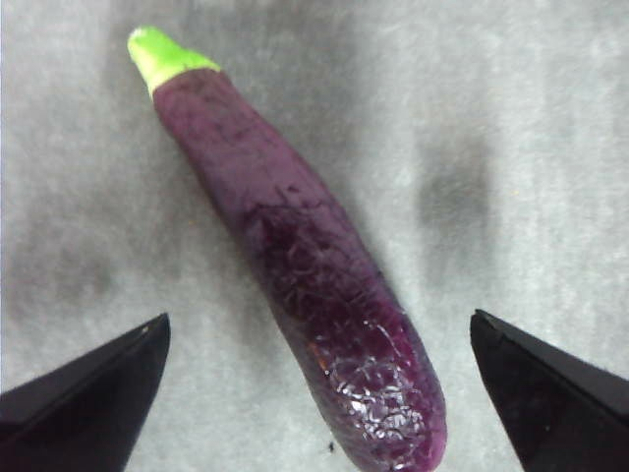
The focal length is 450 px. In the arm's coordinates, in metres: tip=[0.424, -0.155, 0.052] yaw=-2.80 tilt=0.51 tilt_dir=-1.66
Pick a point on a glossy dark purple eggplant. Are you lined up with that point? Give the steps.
Glossy dark purple eggplant: pixel (359, 351)
Going straight down, the gripper lands at: (319, 325)
Offset right in the picture ≈ 0.012 m
Offset up in the picture ≈ -0.008 m
Picture right, in the arm's axes = (cos(yaw), sin(yaw)) = (cos(-2.80), sin(-2.80)) = (-0.942, -0.335)
Picture up, in the arm's axes = (-sin(yaw), cos(yaw)) = (0.335, -0.942)
Move = offset right × picture right + offset up × picture up = 0.012 × (-0.942, -0.335) + (-0.008) × (0.335, -0.942) = (-0.014, 0.004) m
Target = tip + move = (0.424, -0.155) + (-0.014, 0.004) = (0.410, -0.151) m
Length of the move = √((-0.014)² + 0.004²) = 0.015 m
Lined up (within 0.02 m)? 0.015 < 0.02, so yes
